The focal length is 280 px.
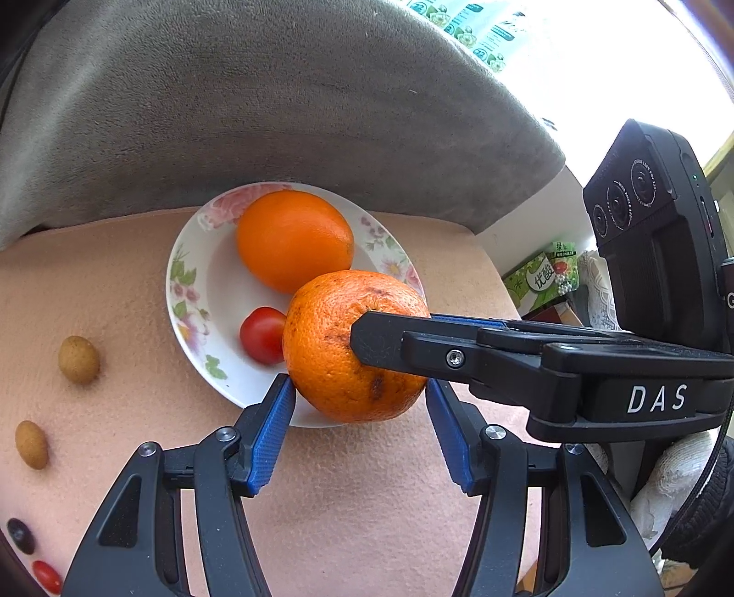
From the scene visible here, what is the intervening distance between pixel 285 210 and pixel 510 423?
27.4 cm

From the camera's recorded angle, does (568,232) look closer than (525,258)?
Yes

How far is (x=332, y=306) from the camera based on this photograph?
0.11 m

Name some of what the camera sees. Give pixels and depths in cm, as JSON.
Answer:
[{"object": "floral plate", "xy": [193, 294], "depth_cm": 13.8}, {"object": "cherry tomato", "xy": [262, 335], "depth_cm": 14.5}, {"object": "big speckled orange", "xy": [335, 349], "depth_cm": 10.6}]

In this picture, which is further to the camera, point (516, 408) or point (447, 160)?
point (516, 408)

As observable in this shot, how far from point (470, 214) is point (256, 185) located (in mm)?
258

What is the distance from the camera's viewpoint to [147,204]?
0.14 meters

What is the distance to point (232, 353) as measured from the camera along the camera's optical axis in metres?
0.14

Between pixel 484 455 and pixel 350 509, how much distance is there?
0.12 meters

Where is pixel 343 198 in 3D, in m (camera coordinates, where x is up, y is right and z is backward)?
(0.087, -0.015, -0.220)

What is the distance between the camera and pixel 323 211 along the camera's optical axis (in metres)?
0.16

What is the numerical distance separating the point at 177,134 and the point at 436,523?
295mm

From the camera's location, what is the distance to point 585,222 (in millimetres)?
500

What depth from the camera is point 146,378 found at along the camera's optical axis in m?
0.12

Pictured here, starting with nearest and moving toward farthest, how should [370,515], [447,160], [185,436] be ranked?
1. [185,436]
2. [370,515]
3. [447,160]

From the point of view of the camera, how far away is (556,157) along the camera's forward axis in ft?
0.79

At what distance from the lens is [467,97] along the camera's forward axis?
15.4cm

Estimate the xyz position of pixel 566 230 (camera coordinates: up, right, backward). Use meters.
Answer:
(0.175, 0.481, -0.517)
